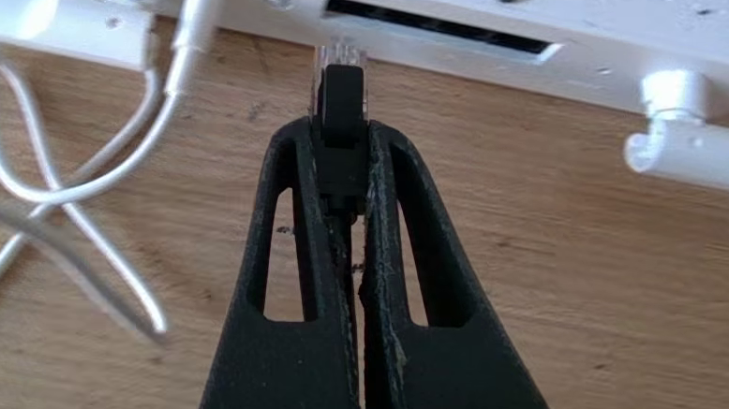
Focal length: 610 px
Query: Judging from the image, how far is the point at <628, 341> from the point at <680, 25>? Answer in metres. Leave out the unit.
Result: 0.076
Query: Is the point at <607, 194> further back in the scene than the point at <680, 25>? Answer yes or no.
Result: yes
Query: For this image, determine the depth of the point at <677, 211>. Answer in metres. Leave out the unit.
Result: 0.171
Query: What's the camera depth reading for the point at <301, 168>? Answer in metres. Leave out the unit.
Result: 0.107
